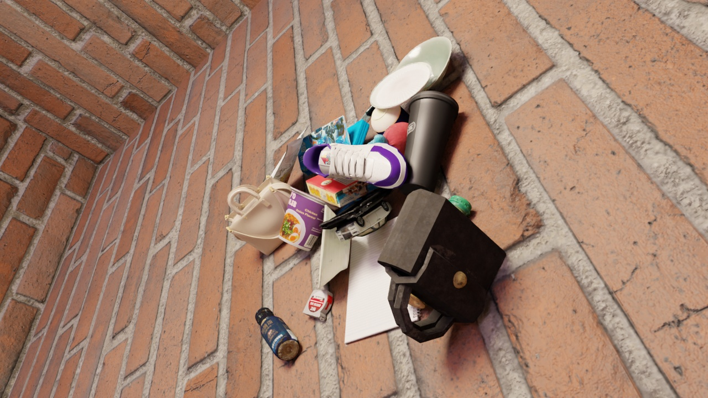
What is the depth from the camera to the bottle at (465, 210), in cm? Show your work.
Edge pixels: (463, 197), (418, 309)
Real size across the view ~ 21.4 cm
Size in the image = sqrt((463 - 418)**2 + (309 - 197)**2) = 121 px
Focal length ~ 510 px
Depth = focal length * real size / size in the image = 510 * 21.4 / 121 = 90.2 cm
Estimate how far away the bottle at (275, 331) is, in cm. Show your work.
Edge pixels: (258, 310), (295, 358)
Real size across the view ~ 13.2 cm
Size in the image = sqrt((295 - 258)**2 + (358 - 310)**2) = 61 px
Depth = focal length * real size / size in the image = 510 * 13.2 / 61 = 110.4 cm
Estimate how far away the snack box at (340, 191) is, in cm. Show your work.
Edge pixels: (305, 182), (368, 191)
Real size across the view ~ 14.6 cm
Size in the image = sqrt((368 - 305)**2 + (191 - 182)**2) = 64 px
Depth = focal length * real size / size in the image = 510 * 14.6 / 64 = 116.3 cm
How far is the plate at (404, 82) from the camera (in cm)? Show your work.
Edge pixels: (372, 106), (430, 65)
Real size across the view ~ 16.1 cm
Size in the image = sqrt((430 - 372)**2 + (106 - 65)**2) = 71 px
Depth = focal length * real size / size in the image = 510 * 16.1 / 71 = 115.6 cm
